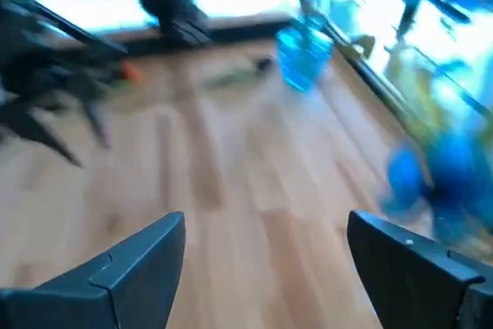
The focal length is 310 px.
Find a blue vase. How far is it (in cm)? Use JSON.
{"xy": [305, 45], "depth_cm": 54.6}
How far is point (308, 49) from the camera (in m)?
0.548
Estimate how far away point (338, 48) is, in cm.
70.6
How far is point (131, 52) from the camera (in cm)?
70.0
